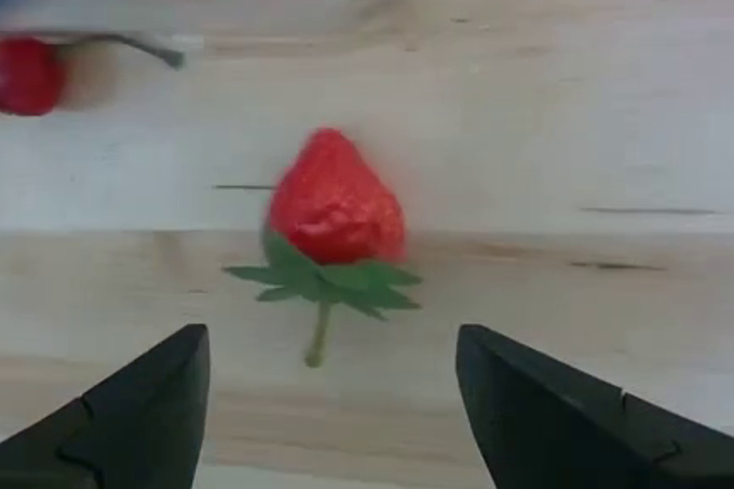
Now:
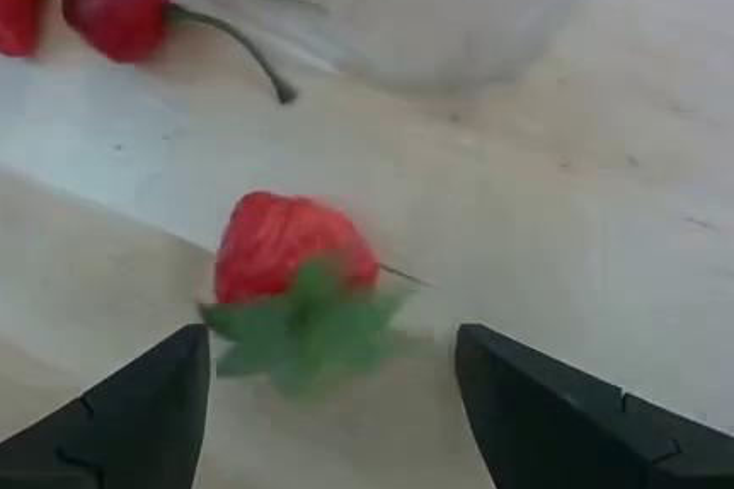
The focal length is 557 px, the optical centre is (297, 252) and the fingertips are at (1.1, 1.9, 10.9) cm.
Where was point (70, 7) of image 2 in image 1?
out of view
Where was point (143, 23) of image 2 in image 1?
[41, 81]
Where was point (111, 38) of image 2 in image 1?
[23, 102]
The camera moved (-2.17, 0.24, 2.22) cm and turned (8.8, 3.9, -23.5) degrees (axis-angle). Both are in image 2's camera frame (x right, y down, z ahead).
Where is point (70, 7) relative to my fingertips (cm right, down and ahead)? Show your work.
In image 1: out of view, so can't triangulate
Estimated depth ~ 11.7 cm
Right of the camera = (x - centre x) * depth / focal length = (70 - 297) * 11.7 / 557 = -4.8 cm
Down from the camera = (y - centre y) * depth / focal length = (7 - 252) * 11.7 / 557 = -5.1 cm
From the fingertips = (right, down, depth) - fingertips = (-4.8, -5.1, 11.7) - (1.1, 1.9, 10.9) = (-5.9, -7.0, 0.8) cm
Is that point where the fingertips would close? no
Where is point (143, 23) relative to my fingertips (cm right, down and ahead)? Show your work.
In image 1: (41, 81)
Lens distortion: small
Without the rotation = (41, 81) rotated by (-8.8, -3.9, 23.5) degrees = (80, 73)
Disparity in x = 80 - 143 = -63 px
Pixels from centre = 80 - 297 = -217 px
Depth = (focal length * move right - pixels from centre * move ahead) / disparity = (557 * (-2.17) - (-217) * 2.22) / (-63) = (-1208.69 - (-481.74)) / (-63) = -726.95 / (-63) = 11.5 cm
Right of the camera = (x - centre x) * depth / focal length = (143 - 297) * 11.5 / 557 = -3.2 cm
Down from the camera = (y - centre y) * depth / focal length = (23 - 252) * 11.5 / 557 = -4.7 cm
From the fingertips = (right, down, depth) - fingertips = (-3.2, -4.7, 11.5) - (1.1, 1.9, 10.9) = (-4.3, -6.6, 0.6) cm
Is that point where the fingertips would close? no
